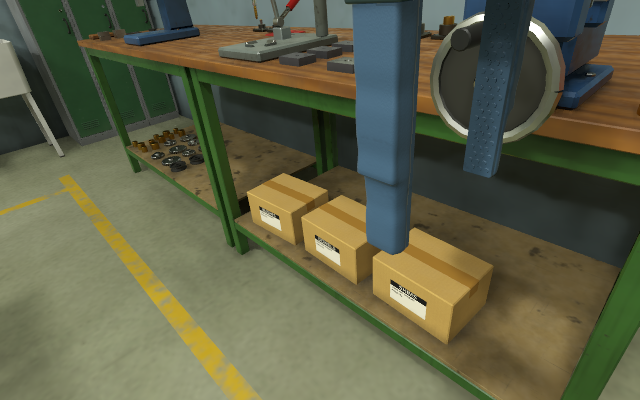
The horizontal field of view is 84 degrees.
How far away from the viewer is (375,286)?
108.4 centimetres

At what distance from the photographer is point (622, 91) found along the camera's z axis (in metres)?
0.543

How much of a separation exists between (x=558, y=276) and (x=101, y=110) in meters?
3.426

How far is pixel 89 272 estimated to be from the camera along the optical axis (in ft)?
5.339

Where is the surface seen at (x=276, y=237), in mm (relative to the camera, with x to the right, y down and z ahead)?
(-170, 147, 1403)

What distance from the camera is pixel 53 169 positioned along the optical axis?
269.1 cm

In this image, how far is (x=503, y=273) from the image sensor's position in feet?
3.743

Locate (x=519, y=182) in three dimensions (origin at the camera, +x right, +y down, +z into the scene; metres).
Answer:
(0.783, -0.069, 1.406)

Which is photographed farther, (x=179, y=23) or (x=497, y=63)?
(x=179, y=23)

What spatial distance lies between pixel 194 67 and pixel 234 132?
51.90 inches

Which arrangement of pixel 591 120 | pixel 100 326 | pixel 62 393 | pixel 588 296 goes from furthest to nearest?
pixel 100 326 > pixel 62 393 > pixel 588 296 > pixel 591 120

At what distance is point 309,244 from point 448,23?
2.708ft

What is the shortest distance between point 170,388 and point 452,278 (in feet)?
3.000

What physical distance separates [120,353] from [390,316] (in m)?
0.938

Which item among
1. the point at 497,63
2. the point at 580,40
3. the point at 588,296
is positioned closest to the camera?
the point at 497,63

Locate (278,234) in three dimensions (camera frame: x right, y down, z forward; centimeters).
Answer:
(-16.2, 13.5, 139.7)

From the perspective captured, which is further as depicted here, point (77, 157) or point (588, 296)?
point (77, 157)

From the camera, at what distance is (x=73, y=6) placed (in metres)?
2.725

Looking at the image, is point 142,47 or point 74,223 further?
point 74,223

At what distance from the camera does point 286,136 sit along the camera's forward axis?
2.430 meters

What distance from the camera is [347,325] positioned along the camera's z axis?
4.141 feet

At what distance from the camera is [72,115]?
2.946 meters

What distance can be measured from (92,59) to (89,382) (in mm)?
1819
